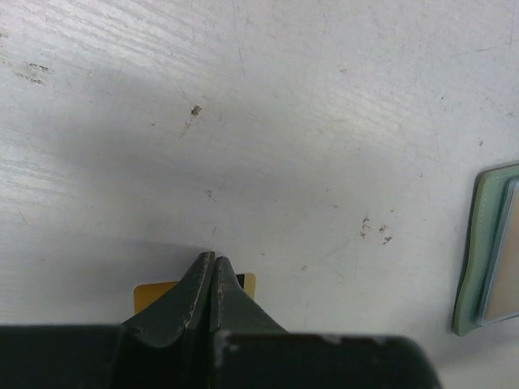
Prompt: How far should the end effector advance along its axis to be level with the card holder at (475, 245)?
Response: About 30 mm.

Prompt: In this picture, the card holder is left of the gripper or right?
Response: Right.

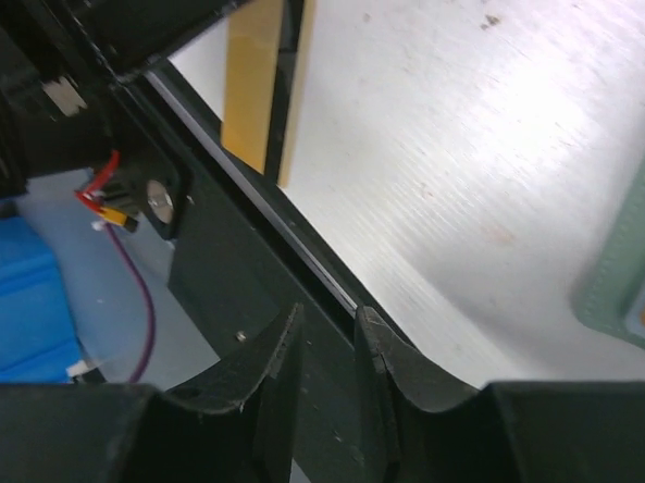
Prompt: In this picture, the grey-green card holder at (633, 261) is left of the gripper or right?
Response: Right.

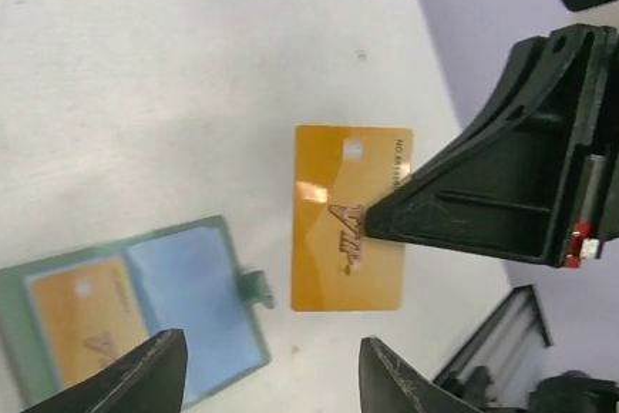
Prompt: In this picture, the holder at (199, 298) is left of the gripper or right?
Response: Left.

